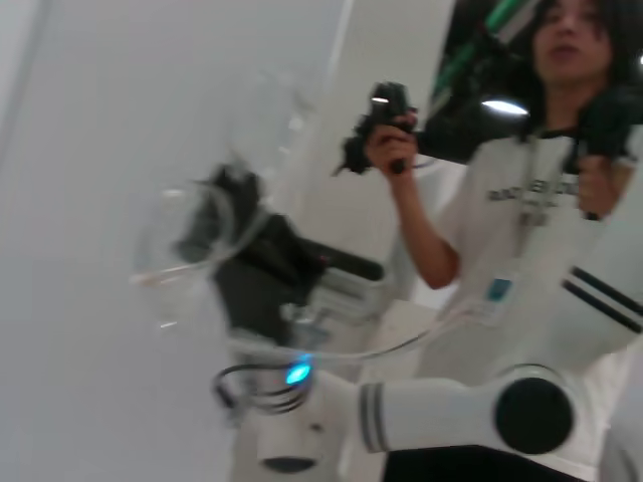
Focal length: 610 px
(1) How far off is the spot at column 401, row 74 from whoever took this picture?
Solution: The spot at column 401, row 74 sits 186.2 centimetres from the camera.
(2) Estimate how far the spot at column 38, row 67 lies from the spot at column 381, row 344 in the physical scene.
Solution: Between the spot at column 381, row 344 and the spot at column 38, row 67, the distance is 129.1 centimetres.
(3) The spot at column 21, row 152 and the spot at column 401, row 74: distance?
Solution: The Euclidean distance from the spot at column 21, row 152 to the spot at column 401, row 74 measures 130.3 centimetres.
(4) The spot at column 29, row 455 and the spot at column 376, row 230: distance?
Solution: distance from the spot at column 29, row 455 to the spot at column 376, row 230 is roughly 122.5 centimetres
(5) Give the depth of the spot at column 376, row 230 relative to the camera.
Solution: Relative to the camera, the spot at column 376, row 230 sits at a depth of 183.5 centimetres.
